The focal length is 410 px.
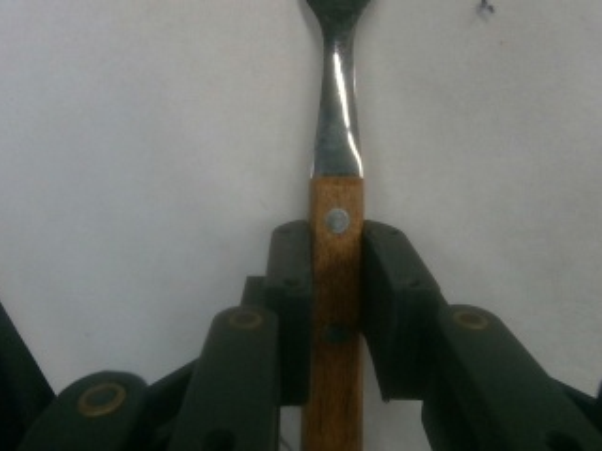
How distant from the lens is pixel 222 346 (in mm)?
61

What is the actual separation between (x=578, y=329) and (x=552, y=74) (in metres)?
0.071

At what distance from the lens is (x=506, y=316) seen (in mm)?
112

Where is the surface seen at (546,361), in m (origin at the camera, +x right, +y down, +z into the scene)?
(0.067, 0.037, 0.112)

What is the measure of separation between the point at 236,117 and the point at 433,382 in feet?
0.270

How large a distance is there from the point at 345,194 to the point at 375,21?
5.8 centimetres

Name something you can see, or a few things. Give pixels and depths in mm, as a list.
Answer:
- fork (337,149): 90 mm

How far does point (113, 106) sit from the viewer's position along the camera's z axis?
0.112m

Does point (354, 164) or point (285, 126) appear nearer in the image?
point (354, 164)

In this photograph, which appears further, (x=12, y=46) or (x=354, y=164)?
(x=12, y=46)

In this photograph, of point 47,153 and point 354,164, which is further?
point 47,153

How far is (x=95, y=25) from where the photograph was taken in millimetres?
113

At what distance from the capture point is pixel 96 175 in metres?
0.112

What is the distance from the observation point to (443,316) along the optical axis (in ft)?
0.223

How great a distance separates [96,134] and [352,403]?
96 millimetres

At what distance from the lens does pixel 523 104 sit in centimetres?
11.3

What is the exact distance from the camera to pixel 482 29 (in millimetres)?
113

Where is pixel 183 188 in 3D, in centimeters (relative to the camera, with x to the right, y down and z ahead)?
(-3.2, -1.0, 11.2)
